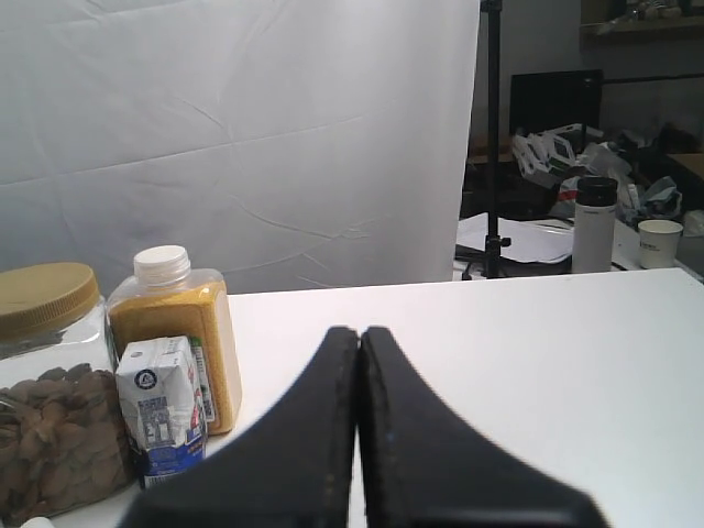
| farthest of the spot at <293, 271> and the spot at <353, 419> | spot at <293, 271> |
| additional distance the spot at <581, 208> beyond the spot at <597, 372> (inches) | 23.5 |
| the spot at <353, 419> to the spot at <273, 30> straight line (inches) | 38.1 |
| range to the spot at <209, 197> (inches) | 42.2 |
| straight-line distance the spot at <209, 197> to the spot at <293, 271> (inches) | 8.9 |
